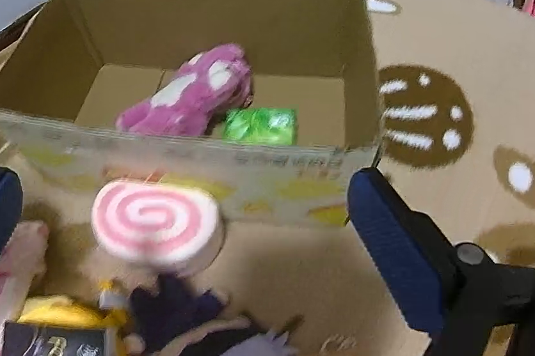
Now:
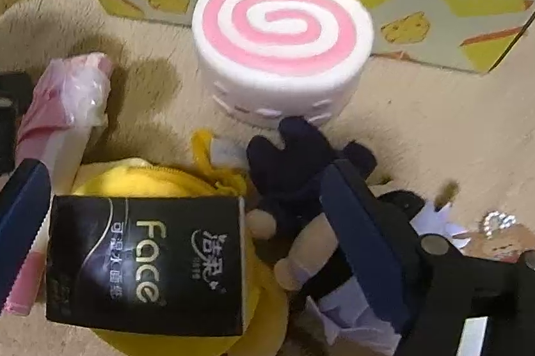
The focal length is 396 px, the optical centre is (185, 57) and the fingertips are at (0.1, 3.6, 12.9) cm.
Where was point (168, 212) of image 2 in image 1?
[66, 335]
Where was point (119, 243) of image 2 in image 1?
[40, 350]
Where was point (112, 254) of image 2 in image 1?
out of view
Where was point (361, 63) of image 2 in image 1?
[205, 240]
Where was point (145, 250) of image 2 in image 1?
[54, 354]
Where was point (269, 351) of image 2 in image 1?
out of view
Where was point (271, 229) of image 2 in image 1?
[141, 347]
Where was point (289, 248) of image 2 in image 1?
out of view
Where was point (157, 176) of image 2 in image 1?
[71, 310]
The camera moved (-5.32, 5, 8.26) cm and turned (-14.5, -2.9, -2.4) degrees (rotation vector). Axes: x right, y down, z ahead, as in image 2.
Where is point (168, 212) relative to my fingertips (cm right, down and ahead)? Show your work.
Match in image 1: (66, 335)
Lens distortion: too large to triangulate
Depth by eye ≈ 11.5 cm
Right of the camera ≈ -0.5 cm
Down from the camera ≈ 4.8 cm
Offset = (right, down, depth) − fingertips = (-0.5, 4.8, 11.5) − (0.1, 3.6, 12.9) = (-0.6, 1.2, -1.4) cm
Would the fingertips close on that exact spot? yes
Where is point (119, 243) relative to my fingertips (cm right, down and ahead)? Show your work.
Match in image 1: (40, 350)
Lens distortion: too large to triangulate
Depth by eye ≈ 11.2 cm
Right of the camera ≈ -2.0 cm
Down from the camera ≈ 5.8 cm
Offset = (right, down, depth) − fingertips = (-2.0, 5.8, 11.2) − (0.1, 3.6, 12.9) = (-2.1, 2.2, -1.7) cm
Would the fingertips close on that exact spot? maybe
